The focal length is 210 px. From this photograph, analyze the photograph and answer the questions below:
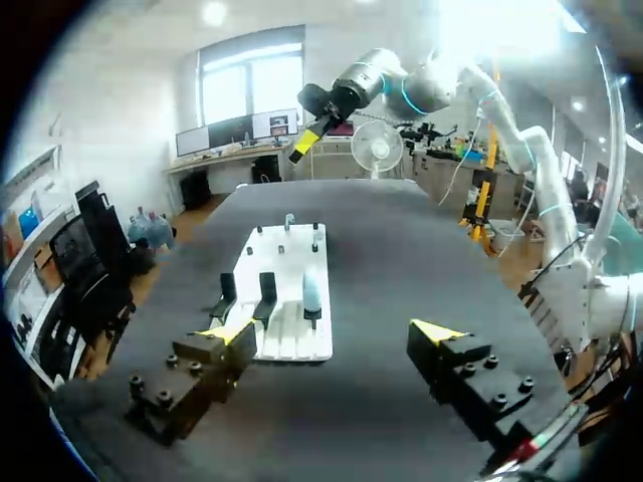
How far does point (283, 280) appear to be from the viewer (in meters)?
0.306

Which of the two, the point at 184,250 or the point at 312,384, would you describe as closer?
the point at 312,384

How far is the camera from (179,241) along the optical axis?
181.8cm

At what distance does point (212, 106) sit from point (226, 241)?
123.42 inches

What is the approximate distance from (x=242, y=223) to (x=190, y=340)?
45.8 cm

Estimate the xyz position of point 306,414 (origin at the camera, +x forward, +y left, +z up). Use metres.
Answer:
(0.154, 0.023, -0.161)

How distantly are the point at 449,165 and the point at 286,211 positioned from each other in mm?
1479

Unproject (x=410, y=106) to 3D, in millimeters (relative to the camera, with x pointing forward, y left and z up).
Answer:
(358, -170, 297)

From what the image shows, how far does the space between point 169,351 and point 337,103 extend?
1.597ft

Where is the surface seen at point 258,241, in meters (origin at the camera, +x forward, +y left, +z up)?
(0.401, 0.142, 0.008)

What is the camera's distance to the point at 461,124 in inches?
87.82

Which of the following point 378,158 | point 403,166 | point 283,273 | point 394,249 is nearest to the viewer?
point 283,273

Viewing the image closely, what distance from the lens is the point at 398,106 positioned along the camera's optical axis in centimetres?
37.9

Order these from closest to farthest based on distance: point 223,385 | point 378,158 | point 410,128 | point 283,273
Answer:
point 223,385
point 283,273
point 378,158
point 410,128

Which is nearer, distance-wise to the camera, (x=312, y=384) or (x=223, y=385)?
(x=223, y=385)

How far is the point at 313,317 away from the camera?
0.220m

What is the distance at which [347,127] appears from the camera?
2.269 meters

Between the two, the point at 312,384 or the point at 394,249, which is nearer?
the point at 312,384

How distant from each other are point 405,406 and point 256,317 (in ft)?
0.611

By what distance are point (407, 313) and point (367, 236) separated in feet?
0.653

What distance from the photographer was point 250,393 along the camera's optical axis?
0.168 m

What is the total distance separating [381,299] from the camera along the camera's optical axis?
0.280 metres

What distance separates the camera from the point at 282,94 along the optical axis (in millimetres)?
2282
